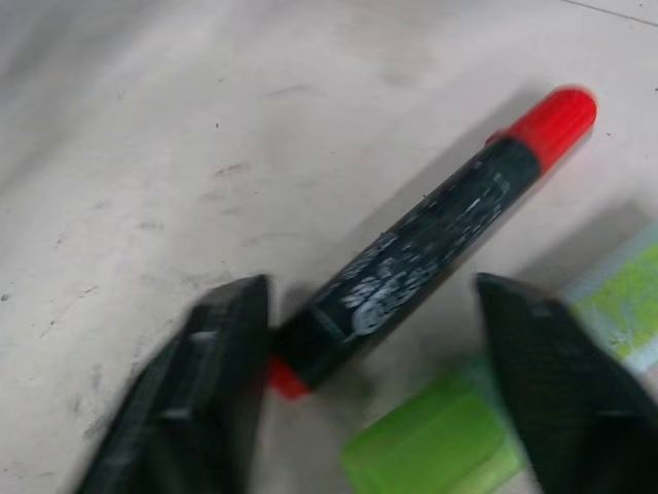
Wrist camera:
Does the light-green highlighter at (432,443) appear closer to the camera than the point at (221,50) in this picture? yes
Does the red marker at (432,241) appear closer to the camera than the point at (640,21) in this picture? yes
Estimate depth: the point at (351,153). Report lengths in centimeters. 13.0 cm
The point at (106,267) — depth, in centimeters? 12.3 cm
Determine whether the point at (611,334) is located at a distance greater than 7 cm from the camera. yes
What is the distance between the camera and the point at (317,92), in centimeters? 14.2 cm
